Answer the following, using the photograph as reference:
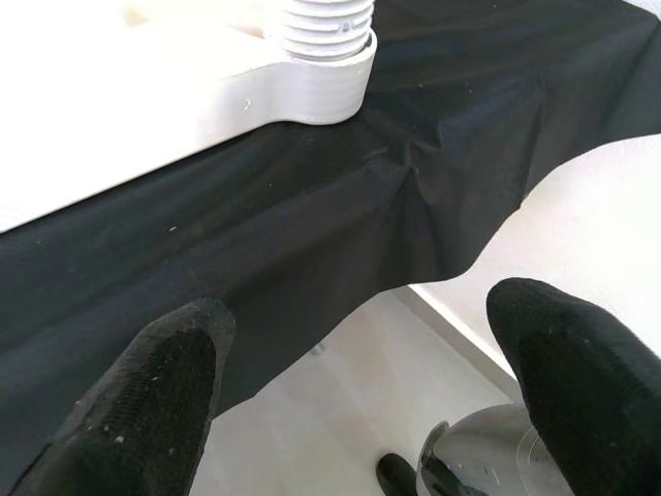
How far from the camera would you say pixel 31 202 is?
0.16 meters

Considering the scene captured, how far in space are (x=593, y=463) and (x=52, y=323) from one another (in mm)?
152

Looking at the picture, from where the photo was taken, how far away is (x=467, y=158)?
233mm

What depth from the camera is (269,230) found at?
17.4 centimetres

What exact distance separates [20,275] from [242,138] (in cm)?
10.5

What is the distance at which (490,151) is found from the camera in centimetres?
24.7

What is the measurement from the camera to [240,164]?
19.2 cm

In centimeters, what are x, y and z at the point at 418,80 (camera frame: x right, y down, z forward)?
(5.3, -10.1, 25.3)

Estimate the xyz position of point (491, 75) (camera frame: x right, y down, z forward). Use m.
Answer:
(0.101, -0.108, 0.263)

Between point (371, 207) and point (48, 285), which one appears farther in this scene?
point (371, 207)

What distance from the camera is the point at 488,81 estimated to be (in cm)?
25.9

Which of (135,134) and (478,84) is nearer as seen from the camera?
(135,134)

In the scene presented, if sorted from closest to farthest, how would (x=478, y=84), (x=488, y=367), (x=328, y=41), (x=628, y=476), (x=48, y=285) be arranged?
(x=628, y=476), (x=48, y=285), (x=328, y=41), (x=478, y=84), (x=488, y=367)

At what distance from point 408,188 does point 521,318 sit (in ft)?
0.43

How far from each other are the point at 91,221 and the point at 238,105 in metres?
0.08

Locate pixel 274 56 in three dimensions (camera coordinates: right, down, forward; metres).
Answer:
(-0.026, -0.089, 0.195)

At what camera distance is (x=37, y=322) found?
0.455ft

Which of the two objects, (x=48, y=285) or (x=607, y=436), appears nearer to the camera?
(x=607, y=436)

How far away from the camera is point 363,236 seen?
199 millimetres

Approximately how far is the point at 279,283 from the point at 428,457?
0.36 metres

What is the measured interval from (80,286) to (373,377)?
0.78m

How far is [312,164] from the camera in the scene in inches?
7.82

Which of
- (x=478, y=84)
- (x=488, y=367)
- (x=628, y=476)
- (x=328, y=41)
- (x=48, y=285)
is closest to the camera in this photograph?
(x=628, y=476)
